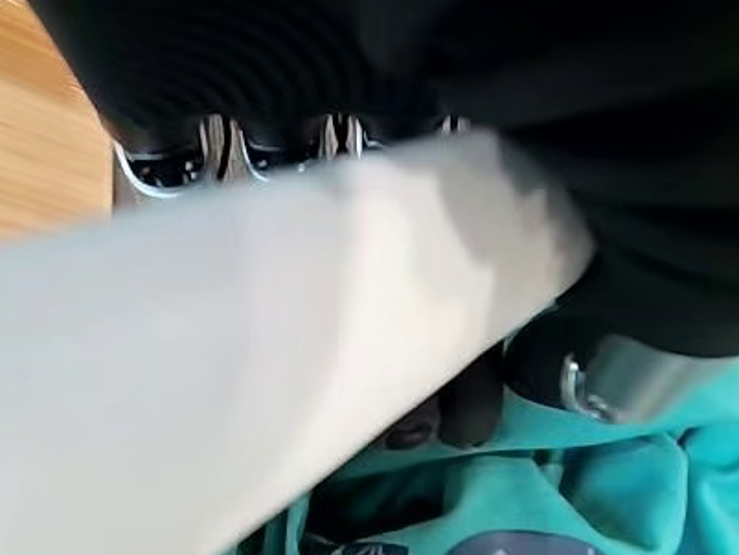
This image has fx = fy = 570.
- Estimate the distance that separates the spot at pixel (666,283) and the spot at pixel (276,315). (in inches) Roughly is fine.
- Roughly 2 in.
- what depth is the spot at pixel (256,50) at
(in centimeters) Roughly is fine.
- Maybe 7 cm.
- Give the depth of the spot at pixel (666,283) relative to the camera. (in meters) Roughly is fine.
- It's about 0.08 m away.
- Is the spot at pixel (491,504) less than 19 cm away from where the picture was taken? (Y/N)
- Y
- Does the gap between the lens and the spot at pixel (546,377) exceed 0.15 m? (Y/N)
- N
